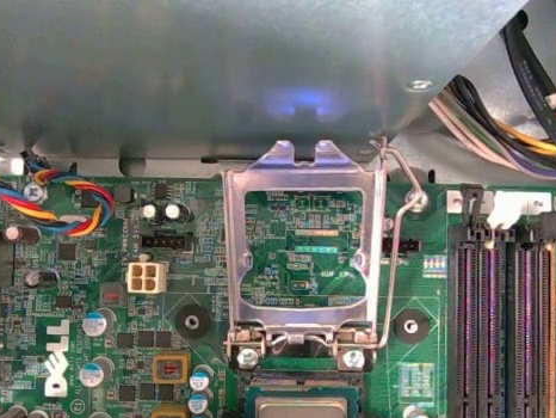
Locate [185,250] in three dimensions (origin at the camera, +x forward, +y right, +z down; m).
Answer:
(0.164, -0.032, 0.014)

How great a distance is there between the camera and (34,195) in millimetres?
164

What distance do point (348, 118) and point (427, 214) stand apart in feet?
0.20

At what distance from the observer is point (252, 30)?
0.260ft

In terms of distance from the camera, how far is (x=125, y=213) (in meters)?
0.17

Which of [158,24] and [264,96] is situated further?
[264,96]

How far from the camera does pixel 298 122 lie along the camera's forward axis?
129 millimetres

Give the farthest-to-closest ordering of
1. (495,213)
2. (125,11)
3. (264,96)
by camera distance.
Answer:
(495,213) > (264,96) > (125,11)

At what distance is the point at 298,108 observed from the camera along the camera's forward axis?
118 mm

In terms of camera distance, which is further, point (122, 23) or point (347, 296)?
point (347, 296)

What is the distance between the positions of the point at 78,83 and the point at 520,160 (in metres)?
0.14

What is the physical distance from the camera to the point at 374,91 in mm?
105

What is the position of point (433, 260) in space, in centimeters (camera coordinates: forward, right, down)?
(16.5, 5.5, 1.8)

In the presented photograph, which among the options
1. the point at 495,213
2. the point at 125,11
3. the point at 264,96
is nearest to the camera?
the point at 125,11

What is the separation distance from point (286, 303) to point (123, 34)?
0.11 meters

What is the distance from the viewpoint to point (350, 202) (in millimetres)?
162

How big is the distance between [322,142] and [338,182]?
0.01 metres

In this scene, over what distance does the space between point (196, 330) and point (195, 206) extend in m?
0.04

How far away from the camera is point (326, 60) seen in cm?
9.0

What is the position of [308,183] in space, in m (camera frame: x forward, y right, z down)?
(0.141, 0.009, -0.007)

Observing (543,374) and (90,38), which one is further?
(543,374)

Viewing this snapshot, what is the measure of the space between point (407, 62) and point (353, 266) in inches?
3.47

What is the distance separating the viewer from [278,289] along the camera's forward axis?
0.536 ft
